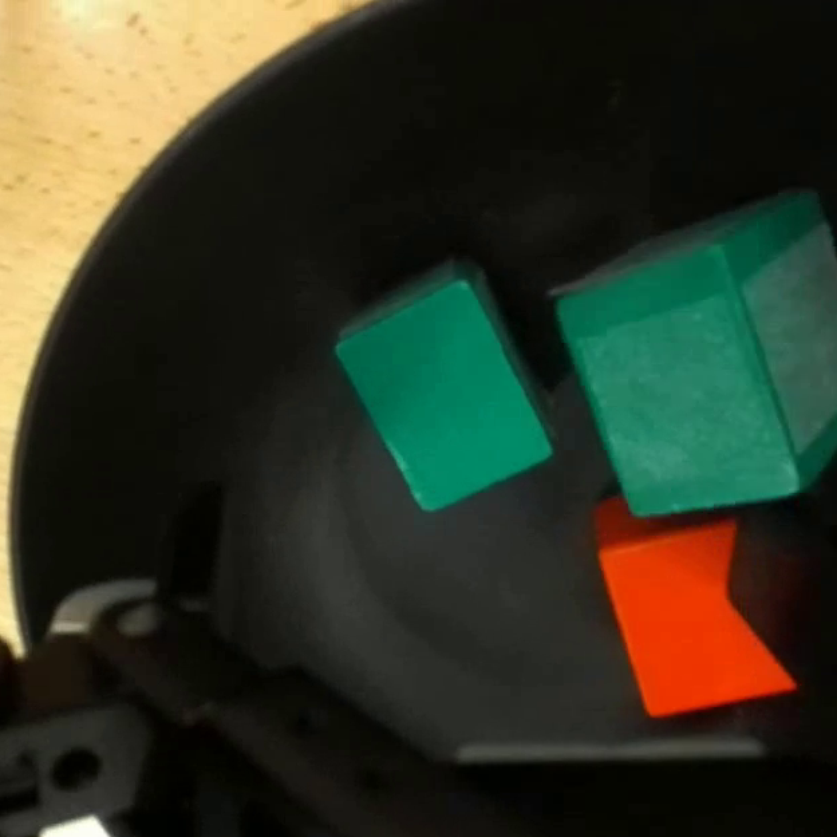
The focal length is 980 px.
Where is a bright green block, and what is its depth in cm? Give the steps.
Pixel: (441, 389)
Edges: (397, 292), (489, 487)
Span in pixels = sqrt((489 - 397)^2 + (487 - 292)^2) = 216 px
Physical span: about 3.9 cm
Depth = focal length * physical span / span in pixels = 980 * 3.9 / 216 = 17.7 cm
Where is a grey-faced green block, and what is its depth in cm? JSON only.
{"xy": [717, 355], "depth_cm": 14.4}
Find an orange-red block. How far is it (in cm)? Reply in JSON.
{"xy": [678, 616], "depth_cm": 17.4}
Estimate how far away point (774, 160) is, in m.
0.146
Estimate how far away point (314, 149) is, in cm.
14.4
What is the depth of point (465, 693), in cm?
20.8
